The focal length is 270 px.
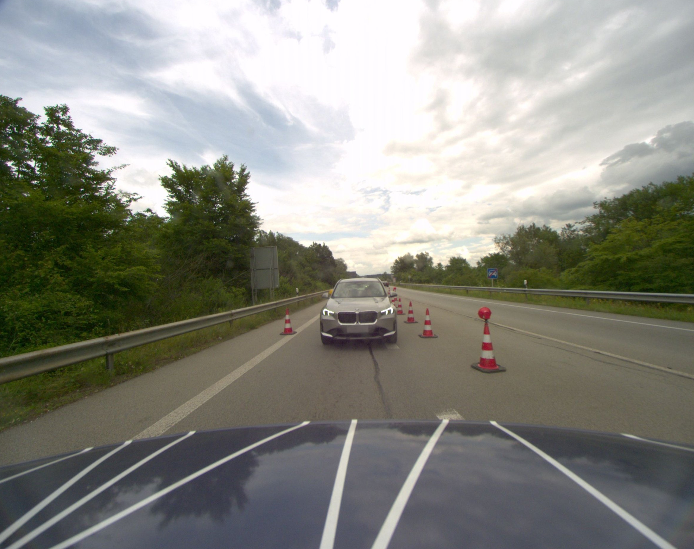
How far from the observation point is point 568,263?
53824 mm

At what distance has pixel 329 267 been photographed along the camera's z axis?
5048cm

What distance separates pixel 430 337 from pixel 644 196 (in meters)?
74.4

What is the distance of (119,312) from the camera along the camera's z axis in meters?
7.35

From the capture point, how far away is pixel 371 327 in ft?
18.3

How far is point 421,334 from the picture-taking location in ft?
26.0

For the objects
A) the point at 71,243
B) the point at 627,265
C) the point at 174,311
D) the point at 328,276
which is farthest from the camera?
the point at 328,276

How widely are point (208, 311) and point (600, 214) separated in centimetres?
8183

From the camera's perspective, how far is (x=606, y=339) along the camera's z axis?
6.56m

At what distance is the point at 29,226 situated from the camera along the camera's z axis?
658 centimetres

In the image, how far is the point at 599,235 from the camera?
1930 inches

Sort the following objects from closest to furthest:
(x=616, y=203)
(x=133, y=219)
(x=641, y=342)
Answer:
1. (x=641, y=342)
2. (x=133, y=219)
3. (x=616, y=203)

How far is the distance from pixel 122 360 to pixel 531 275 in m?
25.2

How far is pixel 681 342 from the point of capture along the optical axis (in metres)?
5.98

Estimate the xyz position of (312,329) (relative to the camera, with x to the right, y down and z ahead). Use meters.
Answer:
(-1.21, 1.97, 9.64)

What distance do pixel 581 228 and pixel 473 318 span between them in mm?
58724

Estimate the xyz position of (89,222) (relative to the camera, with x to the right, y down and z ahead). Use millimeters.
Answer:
(-6770, -1346, 7397)

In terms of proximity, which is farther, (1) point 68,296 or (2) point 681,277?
(2) point 681,277

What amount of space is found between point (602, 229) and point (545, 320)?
5955cm

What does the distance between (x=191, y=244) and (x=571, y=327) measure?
16582 mm

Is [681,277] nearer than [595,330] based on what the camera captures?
No

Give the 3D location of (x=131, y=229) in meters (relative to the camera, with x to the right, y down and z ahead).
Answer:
(-6.26, -1.29, 8.12)

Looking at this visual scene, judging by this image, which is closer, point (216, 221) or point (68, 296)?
point (68, 296)
